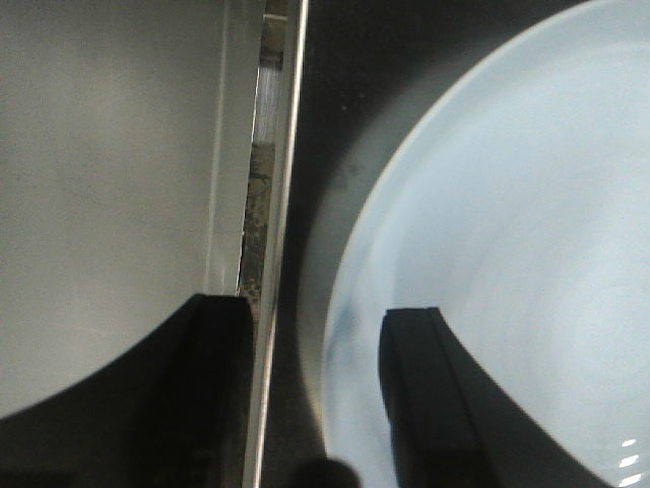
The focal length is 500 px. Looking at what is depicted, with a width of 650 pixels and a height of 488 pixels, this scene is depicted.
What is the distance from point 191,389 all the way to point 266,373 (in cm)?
5.3

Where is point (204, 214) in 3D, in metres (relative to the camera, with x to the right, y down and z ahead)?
(-0.189, -0.016, 0.869)

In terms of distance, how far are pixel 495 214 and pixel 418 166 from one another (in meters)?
0.025

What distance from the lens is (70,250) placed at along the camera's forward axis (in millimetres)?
858

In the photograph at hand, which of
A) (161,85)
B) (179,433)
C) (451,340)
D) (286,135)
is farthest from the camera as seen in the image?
(161,85)

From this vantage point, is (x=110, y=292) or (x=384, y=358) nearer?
(x=384, y=358)

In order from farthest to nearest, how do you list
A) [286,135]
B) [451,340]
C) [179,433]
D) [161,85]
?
[161,85] > [286,135] > [451,340] > [179,433]

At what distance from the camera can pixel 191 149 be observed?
864mm

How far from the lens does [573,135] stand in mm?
131

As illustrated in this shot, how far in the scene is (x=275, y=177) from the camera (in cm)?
12.7

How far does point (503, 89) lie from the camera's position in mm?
126

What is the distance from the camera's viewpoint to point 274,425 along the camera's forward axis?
0.442ft

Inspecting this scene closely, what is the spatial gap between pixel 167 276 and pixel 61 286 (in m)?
0.179

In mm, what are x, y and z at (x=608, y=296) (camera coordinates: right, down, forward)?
(82, 20, 140)

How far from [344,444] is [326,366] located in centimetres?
2.3

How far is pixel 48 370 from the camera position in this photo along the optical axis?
86.8 centimetres

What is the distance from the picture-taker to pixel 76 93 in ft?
2.744

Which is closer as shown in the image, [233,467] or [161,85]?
[233,467]

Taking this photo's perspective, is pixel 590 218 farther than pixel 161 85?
No

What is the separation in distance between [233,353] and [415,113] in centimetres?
7.4

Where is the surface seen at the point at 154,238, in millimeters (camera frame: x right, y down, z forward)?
(-271, 26, 858)

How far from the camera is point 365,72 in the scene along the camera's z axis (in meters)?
0.123
